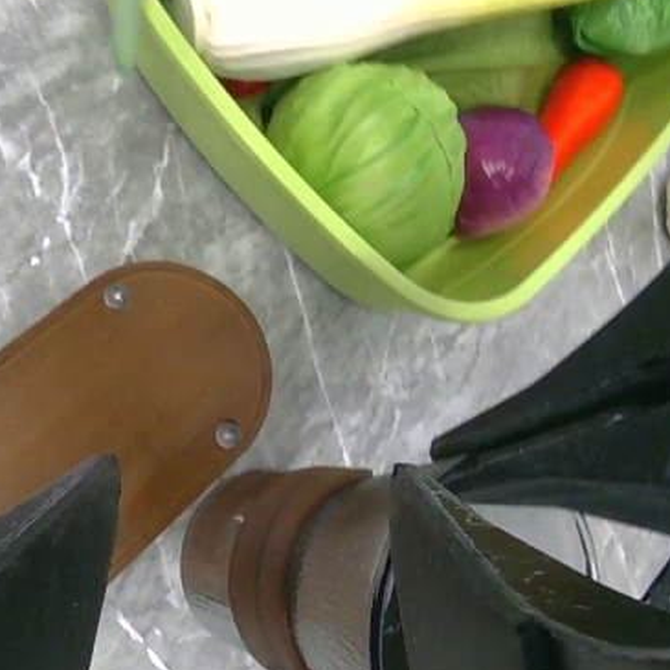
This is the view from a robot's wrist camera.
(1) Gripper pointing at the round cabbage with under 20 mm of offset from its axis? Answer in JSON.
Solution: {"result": false}
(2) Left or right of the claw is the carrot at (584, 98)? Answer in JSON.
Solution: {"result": "right"}
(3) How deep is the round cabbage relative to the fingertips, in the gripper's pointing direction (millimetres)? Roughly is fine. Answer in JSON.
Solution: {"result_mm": 184}
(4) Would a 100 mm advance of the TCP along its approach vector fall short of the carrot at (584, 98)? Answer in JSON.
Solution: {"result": true}
